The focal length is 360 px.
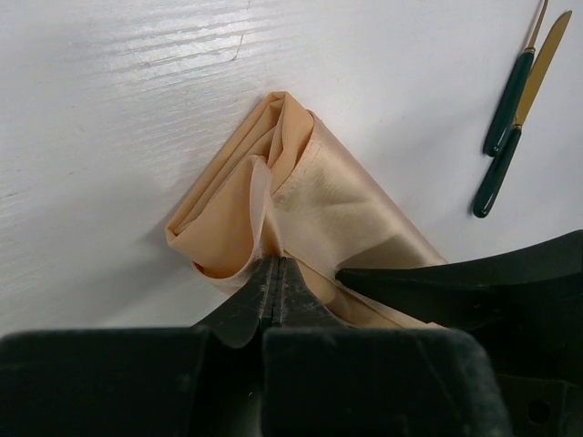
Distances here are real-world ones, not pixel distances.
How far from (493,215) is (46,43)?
34.3 centimetres

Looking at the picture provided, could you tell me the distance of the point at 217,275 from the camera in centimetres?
15.8

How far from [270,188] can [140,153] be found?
0.056 meters

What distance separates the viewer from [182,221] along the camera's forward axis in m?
0.152

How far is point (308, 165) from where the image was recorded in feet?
0.551

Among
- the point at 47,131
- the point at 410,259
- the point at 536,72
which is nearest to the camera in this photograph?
the point at 47,131

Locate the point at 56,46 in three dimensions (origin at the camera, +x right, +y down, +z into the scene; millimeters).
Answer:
(-78, -58, 115)

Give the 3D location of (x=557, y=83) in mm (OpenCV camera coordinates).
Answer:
(247, -132, 331)

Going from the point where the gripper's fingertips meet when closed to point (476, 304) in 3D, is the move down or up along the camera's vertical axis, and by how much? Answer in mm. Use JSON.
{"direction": "down", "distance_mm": 21}

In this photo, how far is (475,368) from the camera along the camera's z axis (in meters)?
0.032

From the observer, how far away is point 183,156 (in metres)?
0.149

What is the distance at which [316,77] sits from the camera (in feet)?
0.579

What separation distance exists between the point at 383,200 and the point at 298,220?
0.054 m

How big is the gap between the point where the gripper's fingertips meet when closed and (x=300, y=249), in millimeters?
41

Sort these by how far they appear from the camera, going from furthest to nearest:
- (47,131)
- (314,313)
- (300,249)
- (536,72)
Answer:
(536,72)
(300,249)
(47,131)
(314,313)

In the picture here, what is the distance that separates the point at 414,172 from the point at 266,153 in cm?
12.3

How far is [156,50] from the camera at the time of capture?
132 millimetres

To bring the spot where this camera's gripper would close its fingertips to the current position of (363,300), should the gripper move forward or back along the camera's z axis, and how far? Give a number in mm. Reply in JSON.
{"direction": "forward", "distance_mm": 73}

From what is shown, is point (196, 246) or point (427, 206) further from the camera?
point (427, 206)

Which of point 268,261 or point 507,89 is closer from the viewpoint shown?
point 268,261

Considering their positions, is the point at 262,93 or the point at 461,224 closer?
the point at 262,93

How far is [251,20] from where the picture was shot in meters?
0.150

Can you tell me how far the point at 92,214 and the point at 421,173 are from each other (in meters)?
0.202

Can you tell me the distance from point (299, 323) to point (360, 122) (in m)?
0.151

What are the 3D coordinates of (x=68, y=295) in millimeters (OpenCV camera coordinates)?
(-87, 28, 137)

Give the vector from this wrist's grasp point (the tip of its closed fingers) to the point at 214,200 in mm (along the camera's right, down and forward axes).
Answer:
(-28, -26, 1)

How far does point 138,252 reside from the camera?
0.148 m
